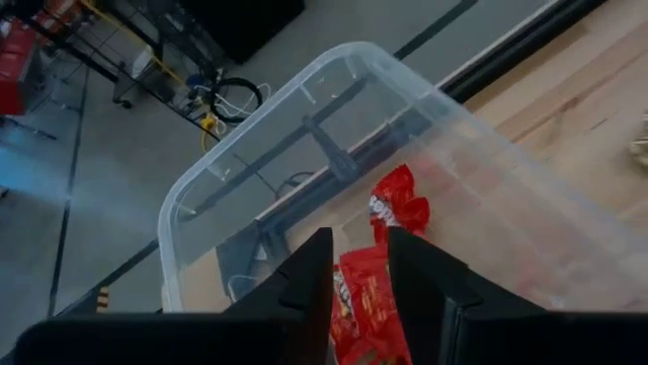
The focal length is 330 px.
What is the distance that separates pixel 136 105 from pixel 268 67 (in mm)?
1481

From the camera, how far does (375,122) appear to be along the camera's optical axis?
315 mm

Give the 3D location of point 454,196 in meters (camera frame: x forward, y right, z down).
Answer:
(0.288, 0.112, 0.010)

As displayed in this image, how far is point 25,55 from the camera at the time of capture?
3016 mm

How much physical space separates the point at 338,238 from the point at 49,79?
14.205ft

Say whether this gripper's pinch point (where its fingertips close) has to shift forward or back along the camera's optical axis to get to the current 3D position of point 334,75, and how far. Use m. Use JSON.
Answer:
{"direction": "forward", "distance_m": 0.108}

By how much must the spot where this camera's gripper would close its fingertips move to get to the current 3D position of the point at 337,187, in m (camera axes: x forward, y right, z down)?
(0.233, 0.002, -0.017)

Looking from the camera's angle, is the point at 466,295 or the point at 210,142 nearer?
the point at 466,295

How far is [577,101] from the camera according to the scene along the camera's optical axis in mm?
273

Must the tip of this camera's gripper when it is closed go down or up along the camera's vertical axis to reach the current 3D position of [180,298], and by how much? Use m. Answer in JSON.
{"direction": "down", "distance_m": 0.046}

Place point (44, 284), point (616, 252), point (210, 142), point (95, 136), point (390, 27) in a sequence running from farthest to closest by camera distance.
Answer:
point (95, 136) > point (44, 284) > point (210, 142) > point (390, 27) > point (616, 252)

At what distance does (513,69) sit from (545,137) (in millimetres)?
83

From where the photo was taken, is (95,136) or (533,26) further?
(95,136)

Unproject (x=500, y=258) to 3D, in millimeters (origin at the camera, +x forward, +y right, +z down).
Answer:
(249, 133, 56)

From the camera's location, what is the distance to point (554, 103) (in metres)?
0.281

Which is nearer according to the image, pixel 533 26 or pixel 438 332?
pixel 438 332

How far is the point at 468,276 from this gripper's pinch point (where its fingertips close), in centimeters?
4.4

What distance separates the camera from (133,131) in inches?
103.85

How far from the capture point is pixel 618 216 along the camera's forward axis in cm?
22.7

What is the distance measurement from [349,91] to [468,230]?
5.84 inches

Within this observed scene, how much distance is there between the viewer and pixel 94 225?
2.276 metres

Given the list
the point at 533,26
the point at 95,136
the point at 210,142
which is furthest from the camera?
the point at 95,136

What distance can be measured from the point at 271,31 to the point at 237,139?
7.238 feet

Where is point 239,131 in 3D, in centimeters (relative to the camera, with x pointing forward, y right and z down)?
(22.6, -6.0, -3.7)

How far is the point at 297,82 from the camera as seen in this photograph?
0.720 feet

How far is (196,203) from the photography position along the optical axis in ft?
0.760

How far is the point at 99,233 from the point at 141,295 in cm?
76.1
